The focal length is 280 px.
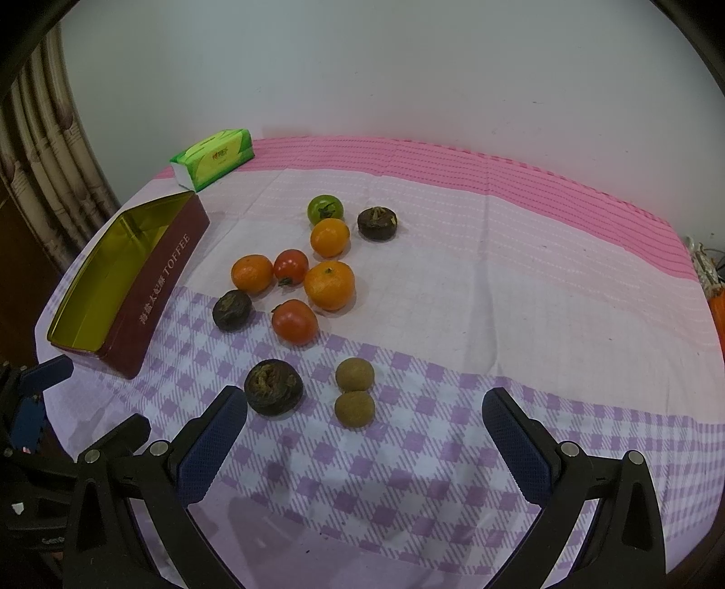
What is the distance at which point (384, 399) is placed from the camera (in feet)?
0.60

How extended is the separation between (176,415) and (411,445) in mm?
180

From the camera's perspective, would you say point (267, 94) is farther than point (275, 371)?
Yes

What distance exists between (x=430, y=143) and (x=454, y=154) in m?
0.05

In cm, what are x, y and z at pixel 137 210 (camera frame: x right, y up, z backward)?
(-34.1, 14.7, -30.0)

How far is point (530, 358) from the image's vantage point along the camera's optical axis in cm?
19.0

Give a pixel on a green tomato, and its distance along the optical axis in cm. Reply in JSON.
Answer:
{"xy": [325, 209], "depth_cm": 26.8}

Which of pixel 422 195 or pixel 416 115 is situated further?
pixel 416 115

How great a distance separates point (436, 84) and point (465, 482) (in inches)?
20.13

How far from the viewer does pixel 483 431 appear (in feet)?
0.53

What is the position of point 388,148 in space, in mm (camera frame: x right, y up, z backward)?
(42, 264, -409)

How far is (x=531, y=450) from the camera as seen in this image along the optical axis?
0.211ft

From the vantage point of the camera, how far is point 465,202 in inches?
12.31

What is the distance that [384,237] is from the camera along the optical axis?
0.884ft

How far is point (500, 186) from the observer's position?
33.5 cm

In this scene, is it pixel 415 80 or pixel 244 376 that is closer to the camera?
pixel 244 376

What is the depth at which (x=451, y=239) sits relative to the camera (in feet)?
0.89

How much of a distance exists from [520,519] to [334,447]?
13.7 cm
